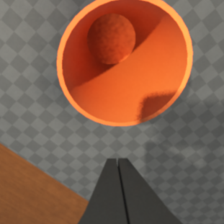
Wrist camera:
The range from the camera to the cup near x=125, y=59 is 23.7 centimetres.
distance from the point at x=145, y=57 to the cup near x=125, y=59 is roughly 4.2 centimetres
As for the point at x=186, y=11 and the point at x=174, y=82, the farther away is the point at x=186, y=11.
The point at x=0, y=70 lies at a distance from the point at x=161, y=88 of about 18.6 centimetres.
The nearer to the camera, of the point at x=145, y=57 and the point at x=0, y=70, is the point at x=145, y=57.
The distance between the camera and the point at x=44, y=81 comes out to 24.5 centimetres.
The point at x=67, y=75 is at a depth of 13.9 centimetres.
